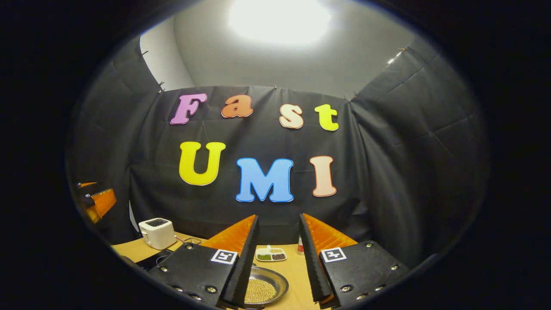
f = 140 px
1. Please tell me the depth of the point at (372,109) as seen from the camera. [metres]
I'd estimate 0.782 metres.
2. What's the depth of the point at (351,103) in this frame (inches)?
Looks like 40.3 inches.
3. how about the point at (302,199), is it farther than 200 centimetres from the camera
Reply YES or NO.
NO
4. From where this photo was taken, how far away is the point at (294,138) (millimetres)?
Estimated at 901 millimetres.
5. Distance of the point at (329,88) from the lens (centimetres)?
That's 216.9 centimetres.
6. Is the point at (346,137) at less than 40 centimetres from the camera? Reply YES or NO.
NO
